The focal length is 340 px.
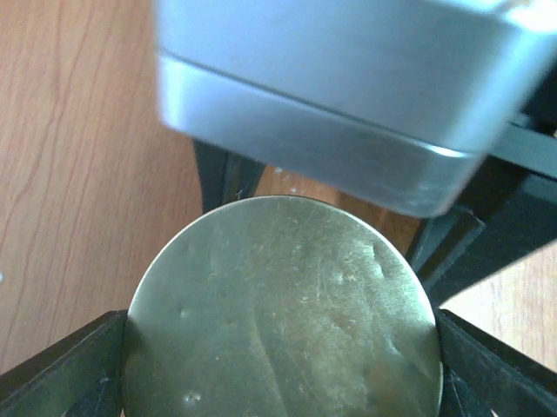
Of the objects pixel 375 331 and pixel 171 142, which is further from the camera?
pixel 171 142

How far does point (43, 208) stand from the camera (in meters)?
0.166

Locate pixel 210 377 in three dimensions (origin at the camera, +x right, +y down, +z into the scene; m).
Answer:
(-0.016, 0.042, 0.086)

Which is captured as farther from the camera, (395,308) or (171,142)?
(171,142)

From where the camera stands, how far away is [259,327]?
0.088 meters

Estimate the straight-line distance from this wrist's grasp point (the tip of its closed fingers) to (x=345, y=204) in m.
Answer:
0.080

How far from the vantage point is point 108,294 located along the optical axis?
15.8 cm

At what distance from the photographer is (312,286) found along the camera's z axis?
8.9cm

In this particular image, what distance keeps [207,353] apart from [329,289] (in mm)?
35

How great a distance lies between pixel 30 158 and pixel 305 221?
0.514 feet

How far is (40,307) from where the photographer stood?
0.522 ft

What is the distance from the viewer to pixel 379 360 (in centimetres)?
8.4

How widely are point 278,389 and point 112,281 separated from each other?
4.26 inches

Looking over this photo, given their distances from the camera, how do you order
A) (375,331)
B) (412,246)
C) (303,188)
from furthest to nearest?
(303,188), (412,246), (375,331)

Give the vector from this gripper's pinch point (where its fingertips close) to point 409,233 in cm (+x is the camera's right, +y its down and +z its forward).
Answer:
(6.1, -2.4, 6.0)

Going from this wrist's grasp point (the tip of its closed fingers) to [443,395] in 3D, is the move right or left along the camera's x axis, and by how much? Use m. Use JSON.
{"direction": "right", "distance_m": 0.041}

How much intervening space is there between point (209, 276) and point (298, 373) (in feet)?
0.110

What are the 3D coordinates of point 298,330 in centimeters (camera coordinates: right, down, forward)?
(0.6, 3.1, 8.7)

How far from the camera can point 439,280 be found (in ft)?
0.376

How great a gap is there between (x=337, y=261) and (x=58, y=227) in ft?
0.470

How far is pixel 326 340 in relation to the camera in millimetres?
86

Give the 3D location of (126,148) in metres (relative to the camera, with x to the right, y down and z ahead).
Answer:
(-0.074, -0.031, 0.169)

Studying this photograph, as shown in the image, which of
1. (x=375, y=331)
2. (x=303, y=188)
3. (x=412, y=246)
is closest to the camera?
(x=375, y=331)

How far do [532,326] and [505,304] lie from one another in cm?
1.4

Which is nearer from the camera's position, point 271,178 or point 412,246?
point 412,246

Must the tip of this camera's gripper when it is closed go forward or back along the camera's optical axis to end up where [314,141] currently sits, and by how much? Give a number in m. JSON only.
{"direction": "back", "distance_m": 0.029}

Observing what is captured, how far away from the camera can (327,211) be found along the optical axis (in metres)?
0.092
